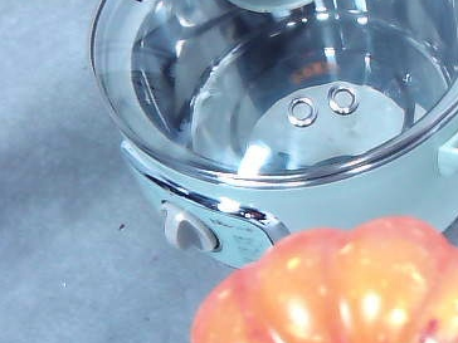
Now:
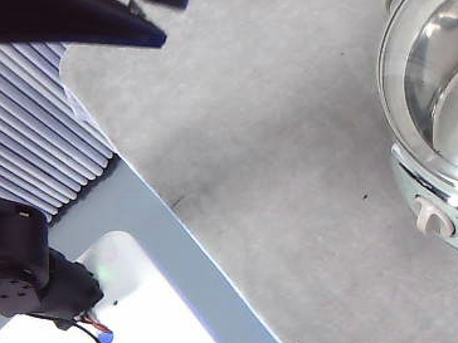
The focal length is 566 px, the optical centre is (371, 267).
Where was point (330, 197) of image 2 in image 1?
[75, 233]
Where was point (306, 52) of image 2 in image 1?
[40, 68]
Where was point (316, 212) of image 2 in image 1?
[57, 254]
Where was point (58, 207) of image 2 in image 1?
out of view
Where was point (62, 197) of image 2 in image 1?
out of view
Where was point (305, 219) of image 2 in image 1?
[42, 263]
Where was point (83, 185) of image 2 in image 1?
out of view
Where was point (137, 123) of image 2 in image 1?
out of view
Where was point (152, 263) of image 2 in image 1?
out of view
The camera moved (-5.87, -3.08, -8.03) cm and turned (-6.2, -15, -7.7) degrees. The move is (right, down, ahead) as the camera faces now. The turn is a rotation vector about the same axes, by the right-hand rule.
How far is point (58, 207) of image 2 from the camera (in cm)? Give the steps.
Match in image 1: out of view, so can't triangulate
Estimated depth: about 170.8 cm
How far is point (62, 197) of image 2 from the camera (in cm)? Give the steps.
Match in image 1: out of view, so can't triangulate
Estimated depth: about 169.2 cm
